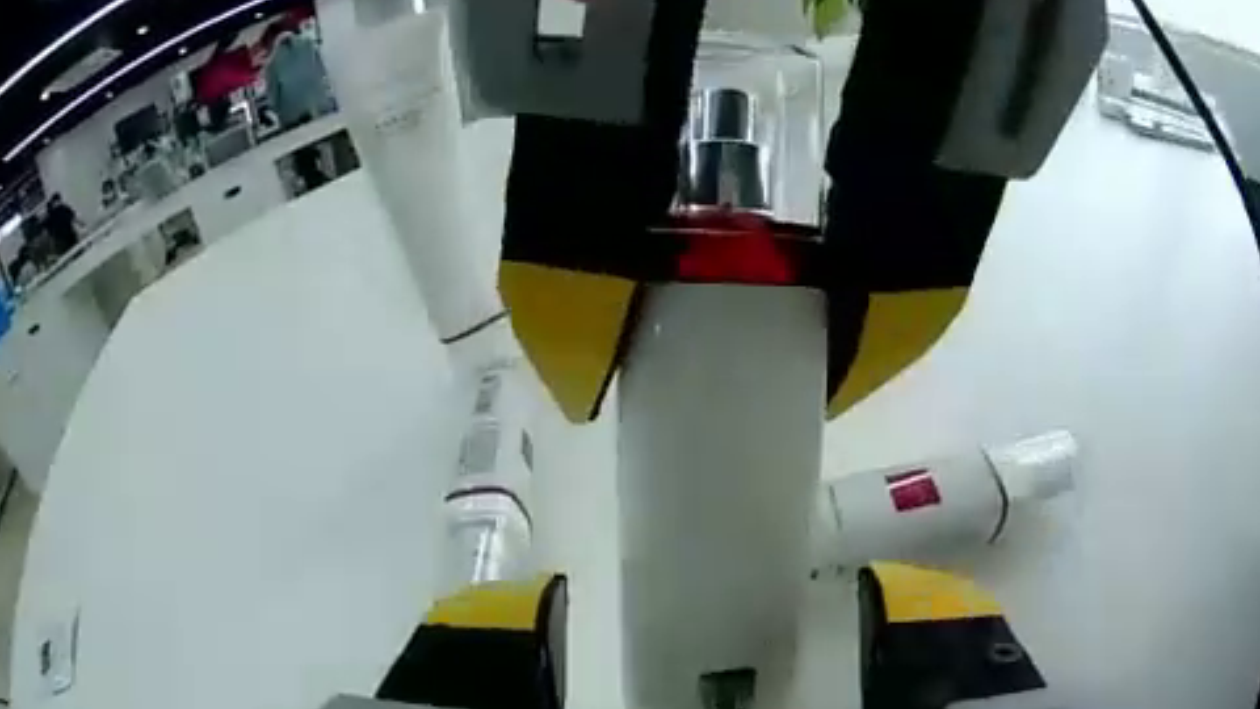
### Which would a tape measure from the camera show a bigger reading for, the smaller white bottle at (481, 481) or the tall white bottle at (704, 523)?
the smaller white bottle

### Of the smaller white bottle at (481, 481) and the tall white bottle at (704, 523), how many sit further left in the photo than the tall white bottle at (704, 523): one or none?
one

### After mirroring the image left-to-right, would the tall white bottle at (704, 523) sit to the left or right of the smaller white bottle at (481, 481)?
left

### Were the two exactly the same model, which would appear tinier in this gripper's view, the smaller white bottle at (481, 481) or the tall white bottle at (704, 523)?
the smaller white bottle

